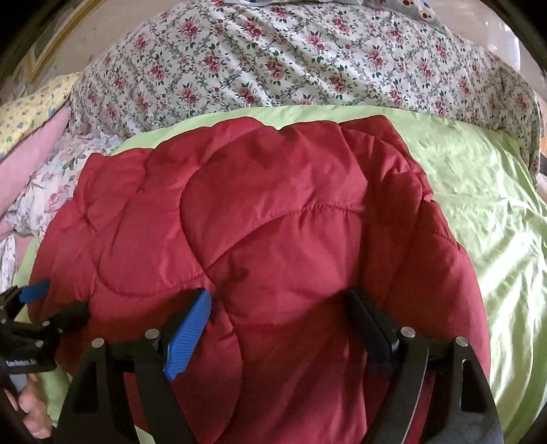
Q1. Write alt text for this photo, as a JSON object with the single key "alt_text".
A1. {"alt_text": "Black gripper fingers in front of a puffy dark red quilted item on a light green sheet, with floral fabric behind it."}

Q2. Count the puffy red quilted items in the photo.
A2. There is one puffy red quilted item.

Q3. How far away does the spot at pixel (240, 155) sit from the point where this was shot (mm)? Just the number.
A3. 148

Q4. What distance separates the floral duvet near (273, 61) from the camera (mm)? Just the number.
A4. 335

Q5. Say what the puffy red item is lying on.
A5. The puffy red item is lying on a light green sheet.

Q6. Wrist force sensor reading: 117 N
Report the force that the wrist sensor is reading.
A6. The wrist force sensor reads 117 N.

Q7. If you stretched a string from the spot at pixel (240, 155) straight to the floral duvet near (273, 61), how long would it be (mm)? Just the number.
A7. 360

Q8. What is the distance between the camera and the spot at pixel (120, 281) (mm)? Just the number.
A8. 109

